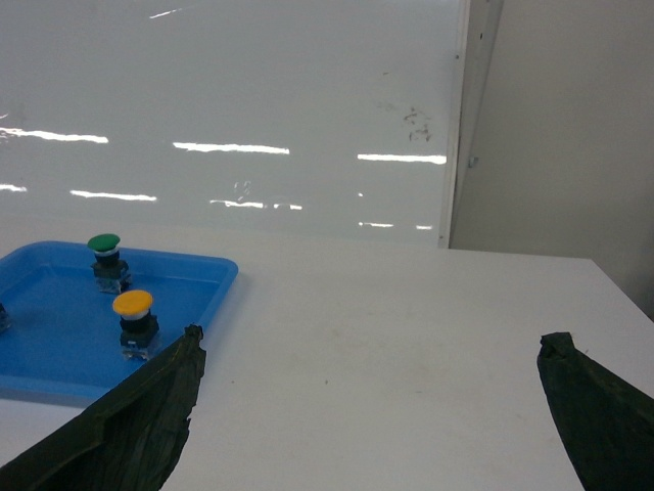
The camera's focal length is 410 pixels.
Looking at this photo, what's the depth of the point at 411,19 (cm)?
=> 67.9
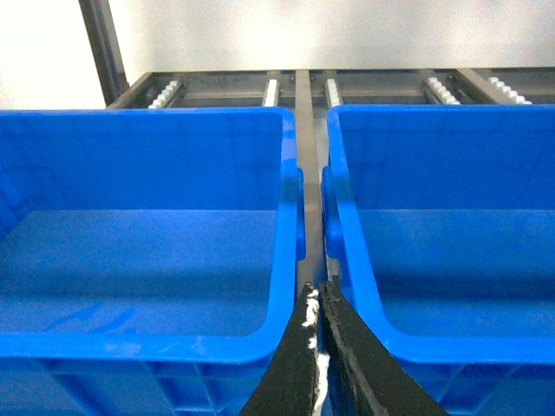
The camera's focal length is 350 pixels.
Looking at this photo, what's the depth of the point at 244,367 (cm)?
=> 20.0
